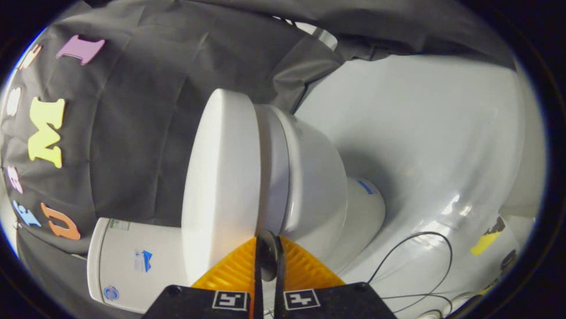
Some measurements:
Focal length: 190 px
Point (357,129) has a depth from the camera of 646 mm.
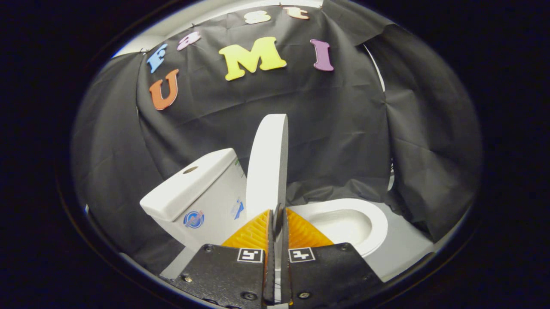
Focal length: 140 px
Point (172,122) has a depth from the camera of 791 mm.
